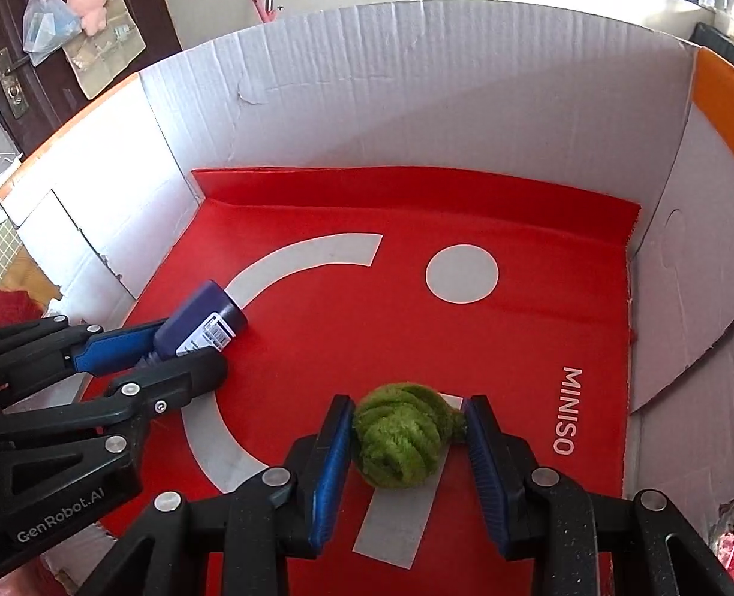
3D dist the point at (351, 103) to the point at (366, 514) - 16.9cm
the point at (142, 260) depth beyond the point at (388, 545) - 10.2cm
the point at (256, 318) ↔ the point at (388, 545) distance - 11.4cm
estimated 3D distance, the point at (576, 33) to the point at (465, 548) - 18.1cm
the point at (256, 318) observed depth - 17.0cm
